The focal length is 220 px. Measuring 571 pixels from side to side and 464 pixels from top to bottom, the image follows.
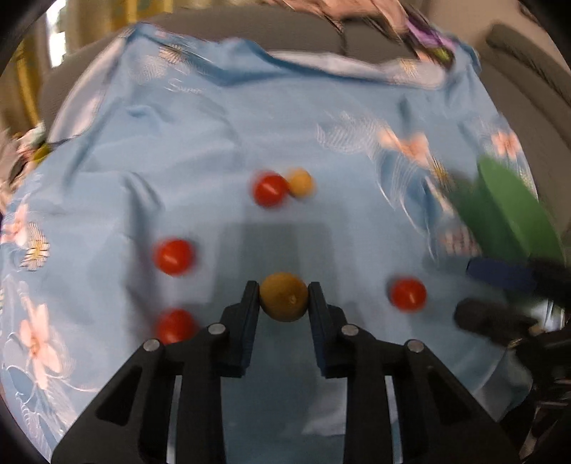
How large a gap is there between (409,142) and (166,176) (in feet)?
1.012

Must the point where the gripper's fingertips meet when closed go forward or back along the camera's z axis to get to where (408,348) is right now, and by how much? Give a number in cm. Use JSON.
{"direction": "back", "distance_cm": 6.8}

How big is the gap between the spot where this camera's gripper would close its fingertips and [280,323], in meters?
0.027

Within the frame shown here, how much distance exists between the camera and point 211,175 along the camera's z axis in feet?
0.622

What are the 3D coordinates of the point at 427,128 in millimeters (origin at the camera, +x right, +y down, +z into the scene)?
(292, -216, 344)

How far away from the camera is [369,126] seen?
0.233 m

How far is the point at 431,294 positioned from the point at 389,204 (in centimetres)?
10.0

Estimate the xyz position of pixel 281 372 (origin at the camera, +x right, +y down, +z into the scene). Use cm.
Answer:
(-0.3, 8.8, 11.9)

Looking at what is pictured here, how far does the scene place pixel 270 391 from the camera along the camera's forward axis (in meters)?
0.110

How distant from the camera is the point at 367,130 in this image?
0.762 ft

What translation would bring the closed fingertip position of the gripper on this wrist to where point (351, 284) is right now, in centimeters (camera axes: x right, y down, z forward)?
(4.9, 0.4, 2.7)

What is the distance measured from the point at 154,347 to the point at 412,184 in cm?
24.5

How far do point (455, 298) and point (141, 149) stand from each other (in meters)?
0.377

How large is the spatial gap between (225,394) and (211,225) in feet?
0.425

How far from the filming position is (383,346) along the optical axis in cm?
7.0

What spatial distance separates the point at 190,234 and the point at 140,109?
0.266m

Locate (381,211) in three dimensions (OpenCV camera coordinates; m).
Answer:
(0.094, -0.021, 0.201)

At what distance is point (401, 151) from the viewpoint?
215 millimetres

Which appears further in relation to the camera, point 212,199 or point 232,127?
point 232,127

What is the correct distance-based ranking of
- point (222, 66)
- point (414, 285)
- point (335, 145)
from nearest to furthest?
point (414, 285)
point (335, 145)
point (222, 66)

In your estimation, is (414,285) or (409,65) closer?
(414,285)

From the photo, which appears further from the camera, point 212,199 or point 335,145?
point 335,145

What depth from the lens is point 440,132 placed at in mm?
352

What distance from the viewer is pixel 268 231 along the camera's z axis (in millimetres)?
177

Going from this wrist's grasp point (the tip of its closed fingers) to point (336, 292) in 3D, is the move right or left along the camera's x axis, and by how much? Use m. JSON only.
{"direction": "right", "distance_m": 0.037}

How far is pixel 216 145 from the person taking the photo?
0.188m

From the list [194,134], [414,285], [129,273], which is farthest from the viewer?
[194,134]
